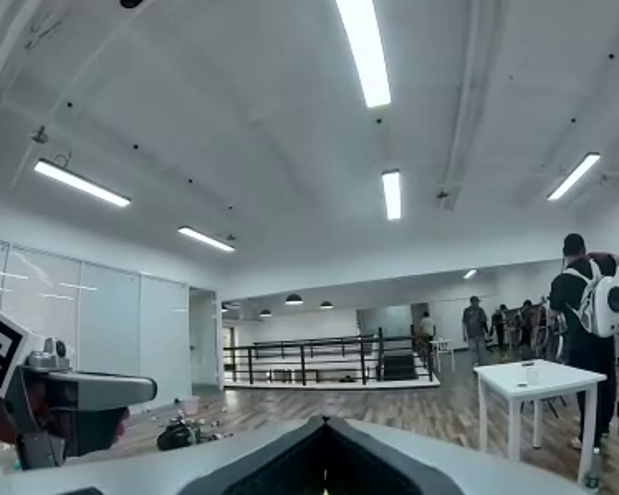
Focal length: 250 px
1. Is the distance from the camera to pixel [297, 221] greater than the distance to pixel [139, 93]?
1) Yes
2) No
1
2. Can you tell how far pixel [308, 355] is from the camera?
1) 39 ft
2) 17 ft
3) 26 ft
2
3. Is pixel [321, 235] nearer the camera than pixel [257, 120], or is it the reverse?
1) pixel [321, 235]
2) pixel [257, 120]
2
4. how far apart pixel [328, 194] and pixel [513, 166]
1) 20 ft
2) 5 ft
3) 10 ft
3
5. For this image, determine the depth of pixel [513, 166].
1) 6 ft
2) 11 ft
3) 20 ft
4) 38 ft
2
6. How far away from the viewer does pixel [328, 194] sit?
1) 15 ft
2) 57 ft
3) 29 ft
1
